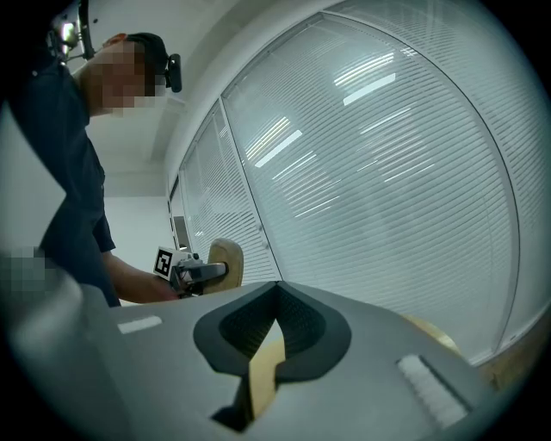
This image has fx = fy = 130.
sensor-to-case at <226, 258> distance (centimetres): 24
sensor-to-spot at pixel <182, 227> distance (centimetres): 209
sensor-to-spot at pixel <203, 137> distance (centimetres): 108
